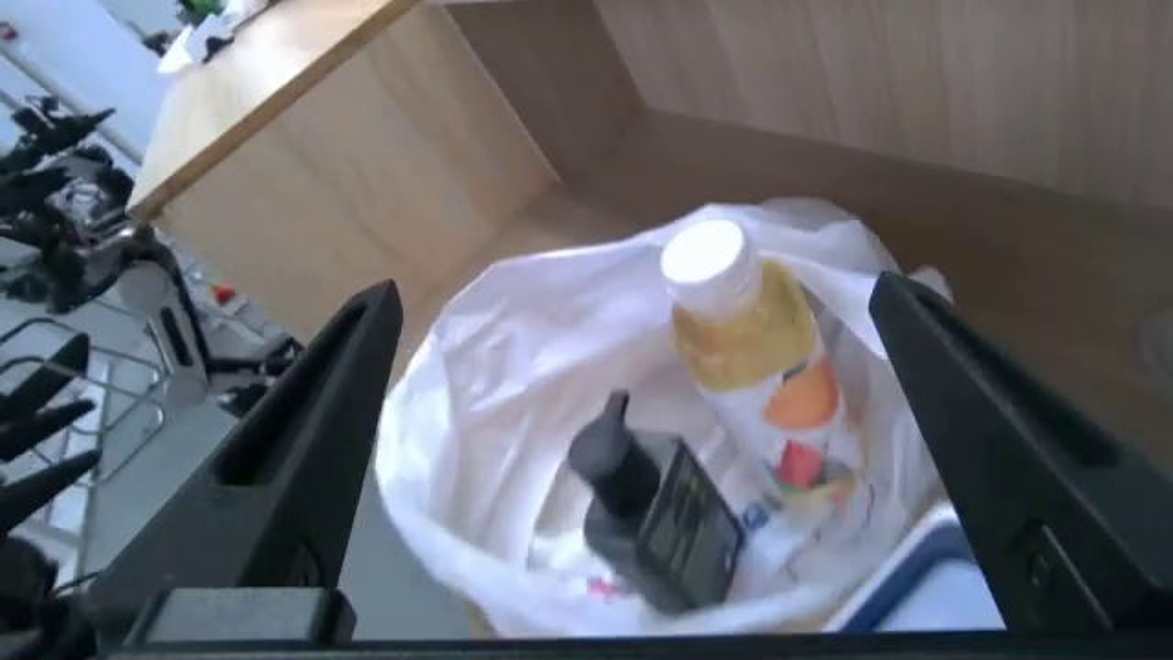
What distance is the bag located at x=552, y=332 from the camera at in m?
about 0.414 m
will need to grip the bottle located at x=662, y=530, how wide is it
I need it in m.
about 0.069 m
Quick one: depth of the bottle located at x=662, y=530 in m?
about 0.287 m
